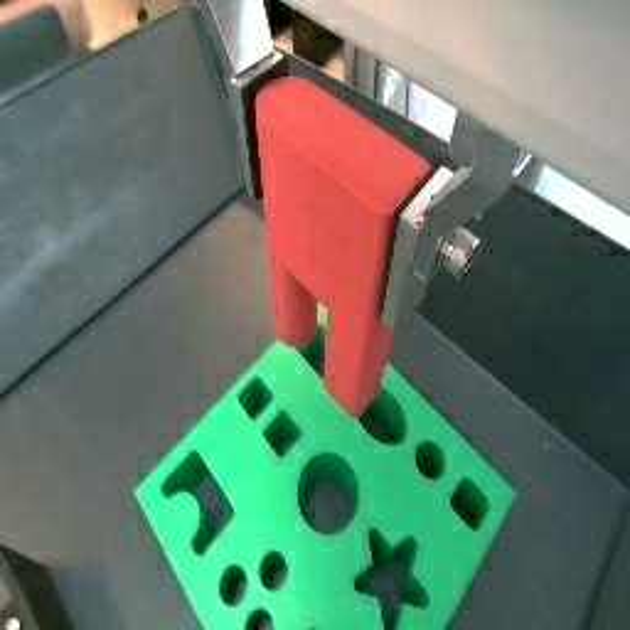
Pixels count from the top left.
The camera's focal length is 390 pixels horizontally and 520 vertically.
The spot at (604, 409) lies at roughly 345 mm from the camera.
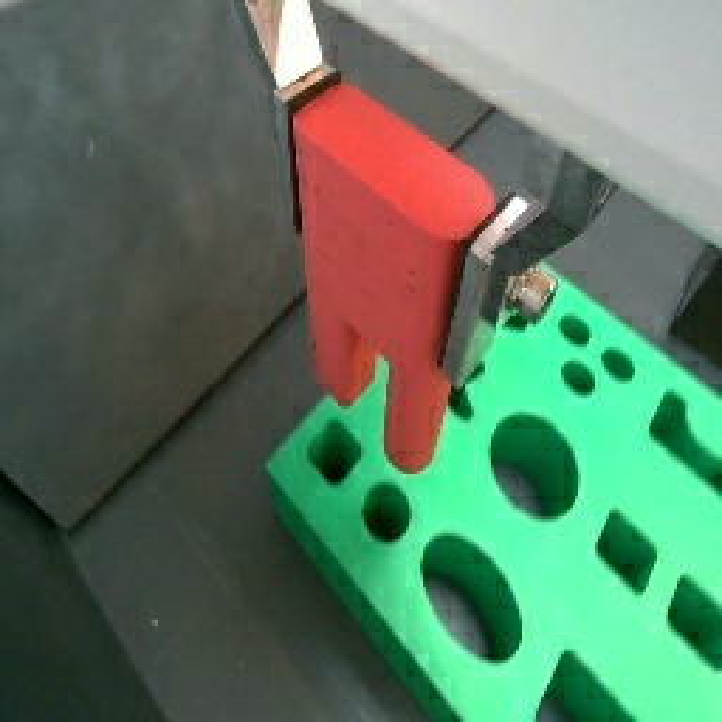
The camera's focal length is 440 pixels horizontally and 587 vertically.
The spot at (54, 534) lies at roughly 270 mm from the camera.
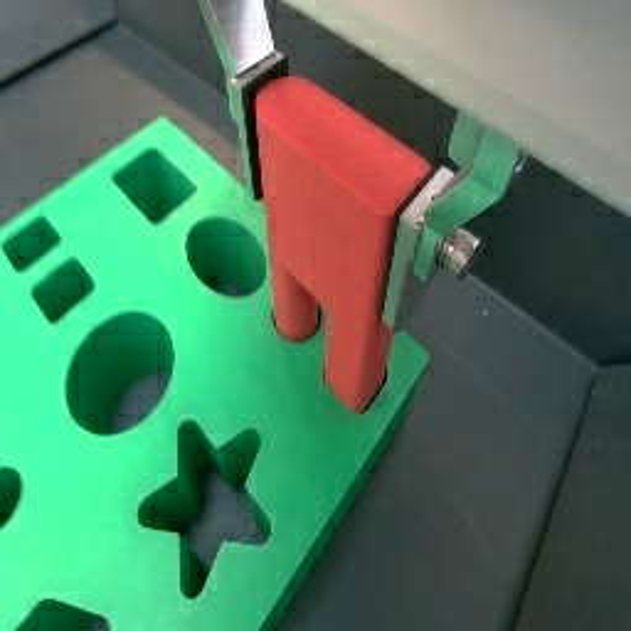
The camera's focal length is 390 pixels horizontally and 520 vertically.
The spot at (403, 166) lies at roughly 110 mm from the camera.
